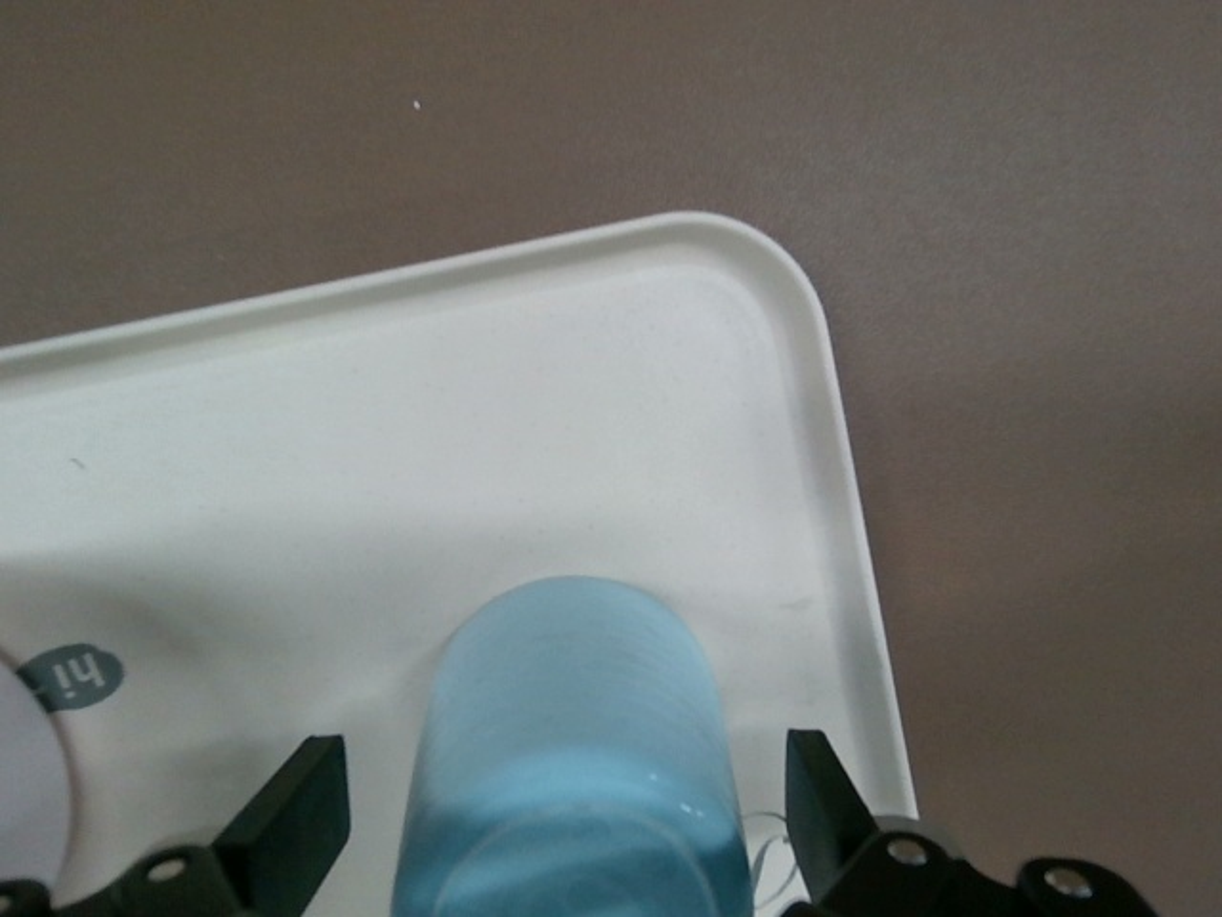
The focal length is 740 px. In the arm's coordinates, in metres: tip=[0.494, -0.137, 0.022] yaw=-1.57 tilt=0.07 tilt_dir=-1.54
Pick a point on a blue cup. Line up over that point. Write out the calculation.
Blue cup: pixel (573, 744)
Going straight down, the gripper lands at: (570, 699)
Error right in the picture: about 0.001 m
Error up in the picture: about 0.025 m, after correcting for the viewing angle (in raw pixels, the point is below the landing spot)
Picture right, in the arm's axes = (cos(yaw), sin(yaw)) = (cos(-1.57), sin(-1.57)) = (0.001, -1.000)
Picture up, in the arm's axes = (-sin(yaw), cos(yaw)) = (1.000, 0.001)
Move = error right * picture right + error up * picture up = 0.001 * (0.001, -1.000) + 0.025 * (1.000, 0.001) = (0.025, -0.001) m
Target = tip + move = (0.494, -0.137) + (0.025, -0.001) = (0.519, -0.138) m
Distance to move = sqrt(0.025^2 + (-0.001)^2) = 0.025 m
Already lined up (within 0.02 m)? 0.025 >= 0.02, so no
